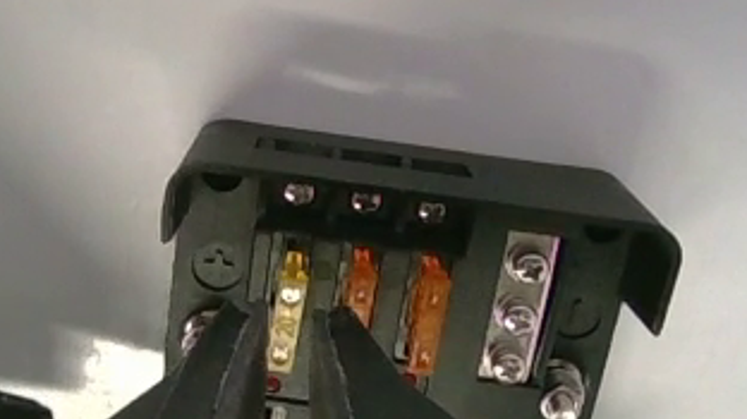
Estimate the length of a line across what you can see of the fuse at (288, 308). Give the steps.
Real size ~ 2.3 cm
Endpoints: (279, 373), (296, 252)
Size in pixels = sqrt((296 - 279)**2 + (373 - 252)**2) = 122 px
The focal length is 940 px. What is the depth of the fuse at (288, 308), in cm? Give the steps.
Distance = focal length * real size / size in pixels = 940 * 2.3 / 122 = 17.7 cm
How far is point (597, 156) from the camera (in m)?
0.184
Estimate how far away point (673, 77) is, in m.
0.178
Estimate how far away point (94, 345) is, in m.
0.204
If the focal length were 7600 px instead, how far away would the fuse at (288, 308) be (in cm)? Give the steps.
Distance = focal length * real size / size in pixels = 7600 * 2.3 / 122 = 143.3 cm
